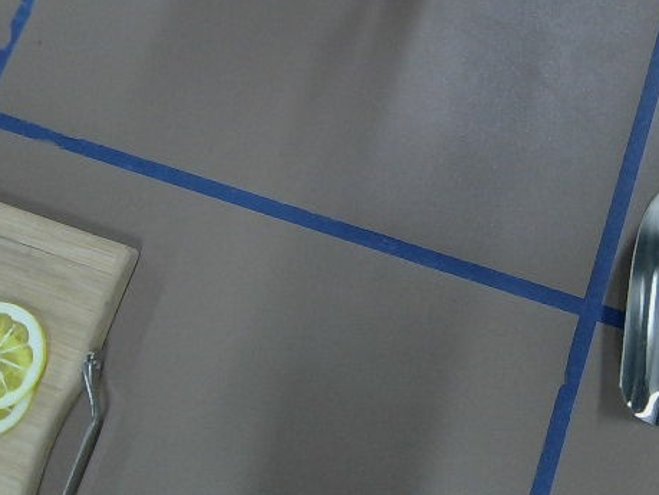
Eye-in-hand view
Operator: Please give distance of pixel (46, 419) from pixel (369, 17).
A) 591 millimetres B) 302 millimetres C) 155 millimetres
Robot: B) 302 millimetres
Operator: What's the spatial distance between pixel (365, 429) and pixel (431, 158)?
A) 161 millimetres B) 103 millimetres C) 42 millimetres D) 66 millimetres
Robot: A) 161 millimetres
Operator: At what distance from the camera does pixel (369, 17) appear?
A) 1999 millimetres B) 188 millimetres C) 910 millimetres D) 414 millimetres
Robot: D) 414 millimetres
